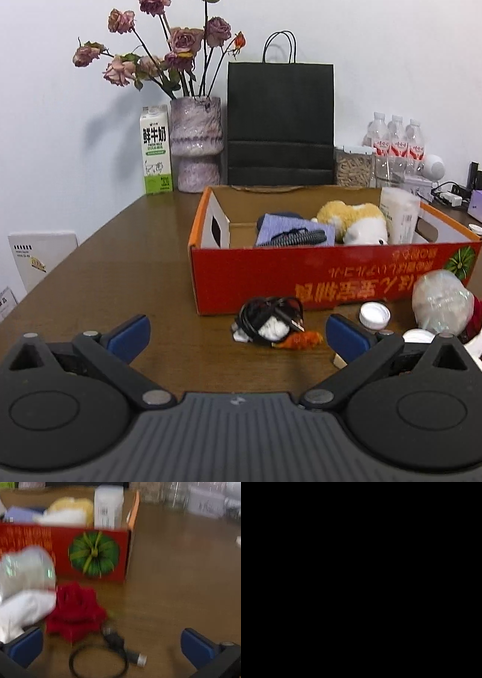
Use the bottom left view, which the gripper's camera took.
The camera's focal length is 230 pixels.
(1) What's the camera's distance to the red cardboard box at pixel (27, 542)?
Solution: 257 millimeters from the camera.
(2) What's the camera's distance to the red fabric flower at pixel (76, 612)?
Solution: 191 millimeters from the camera.
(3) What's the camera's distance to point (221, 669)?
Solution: 70 millimeters from the camera.
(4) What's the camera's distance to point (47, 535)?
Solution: 249 millimeters from the camera.
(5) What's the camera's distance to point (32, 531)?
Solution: 247 millimeters from the camera.
